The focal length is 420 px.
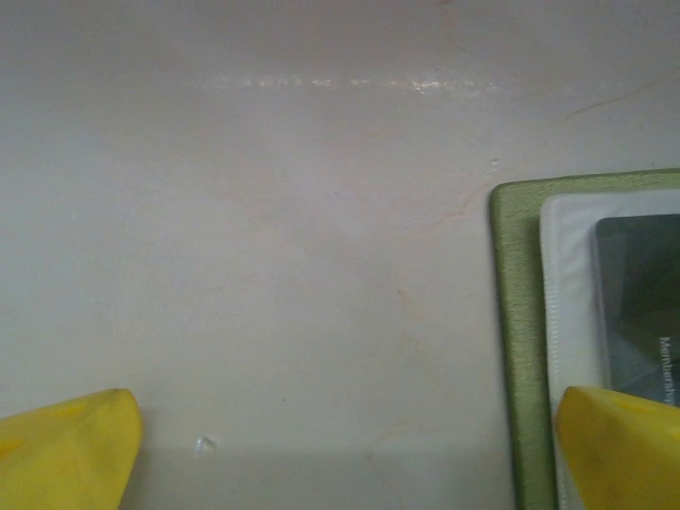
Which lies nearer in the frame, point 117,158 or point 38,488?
point 38,488

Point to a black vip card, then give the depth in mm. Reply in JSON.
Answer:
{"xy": [638, 288], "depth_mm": 100}

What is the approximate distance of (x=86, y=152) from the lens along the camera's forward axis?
107 millimetres

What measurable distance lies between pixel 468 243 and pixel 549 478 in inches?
2.39

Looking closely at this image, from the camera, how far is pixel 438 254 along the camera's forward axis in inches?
4.20

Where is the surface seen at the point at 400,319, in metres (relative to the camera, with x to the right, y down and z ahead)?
(0.015, 0.016, 0.105)

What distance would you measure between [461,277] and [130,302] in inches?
3.30

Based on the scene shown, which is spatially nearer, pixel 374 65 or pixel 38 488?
pixel 38 488

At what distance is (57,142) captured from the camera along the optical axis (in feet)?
0.352

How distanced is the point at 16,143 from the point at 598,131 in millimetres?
153

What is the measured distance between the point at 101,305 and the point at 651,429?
11.8cm

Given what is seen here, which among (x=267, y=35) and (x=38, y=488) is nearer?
(x=38, y=488)

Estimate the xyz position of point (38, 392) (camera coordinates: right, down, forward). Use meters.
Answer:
(-0.074, 0.034, 0.102)

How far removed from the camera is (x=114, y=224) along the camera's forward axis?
0.106 m

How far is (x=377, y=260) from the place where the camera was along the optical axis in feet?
0.348

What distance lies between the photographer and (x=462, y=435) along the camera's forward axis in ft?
0.337

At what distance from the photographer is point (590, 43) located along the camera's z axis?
112 mm

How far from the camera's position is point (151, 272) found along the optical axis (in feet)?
0.344
